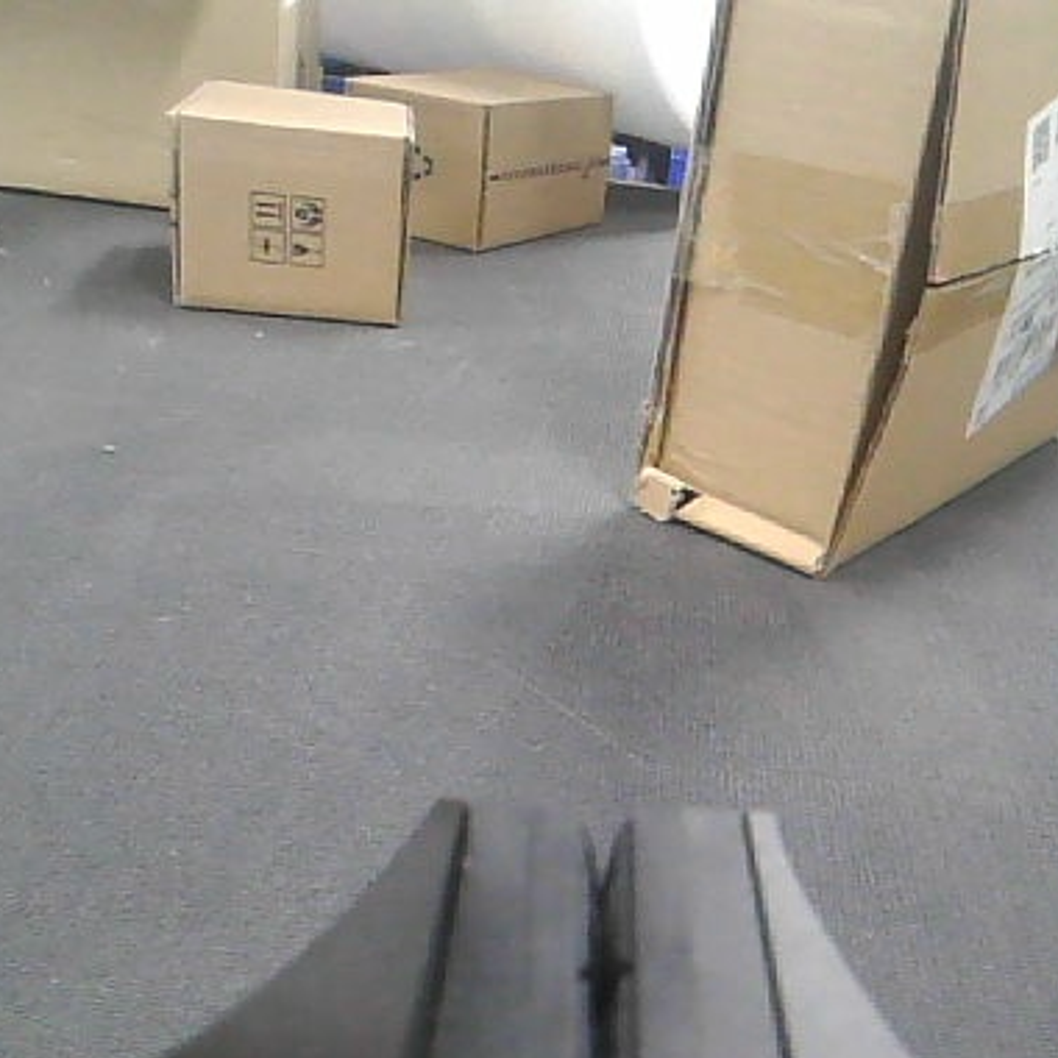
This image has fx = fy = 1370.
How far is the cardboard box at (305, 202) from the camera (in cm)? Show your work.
Physical size ~ 11.8 cm
Edge pixels: (177, 191), (405, 212)
Size in the image = sqrt((405 - 177)**2 + (212 - 191)**2) = 229 px
Depth = focal length * physical size / size in the image = 1370 * 11.8 / 229 = 70.6 cm
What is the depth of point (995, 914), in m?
0.360
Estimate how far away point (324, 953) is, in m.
0.098
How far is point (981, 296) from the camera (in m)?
0.502
